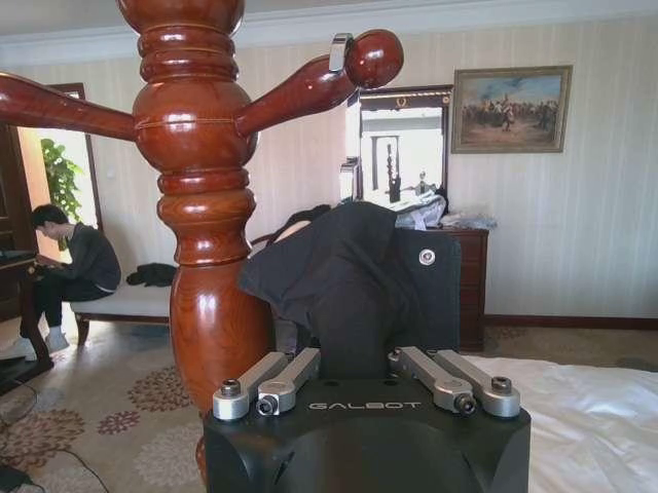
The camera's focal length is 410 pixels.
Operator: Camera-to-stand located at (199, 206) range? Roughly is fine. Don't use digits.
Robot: twenty-nine centimetres
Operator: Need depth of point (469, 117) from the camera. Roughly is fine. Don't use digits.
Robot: three hundred nine centimetres
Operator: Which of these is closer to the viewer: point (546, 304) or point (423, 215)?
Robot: point (423, 215)
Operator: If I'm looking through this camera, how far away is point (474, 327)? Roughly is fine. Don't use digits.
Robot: two hundred ninety-three centimetres
